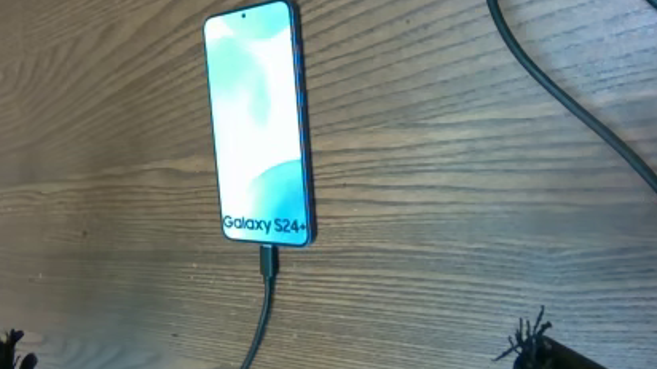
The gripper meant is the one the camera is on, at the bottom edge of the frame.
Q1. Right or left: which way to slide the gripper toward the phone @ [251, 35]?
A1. left

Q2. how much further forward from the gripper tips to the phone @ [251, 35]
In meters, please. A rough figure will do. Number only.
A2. 0.28

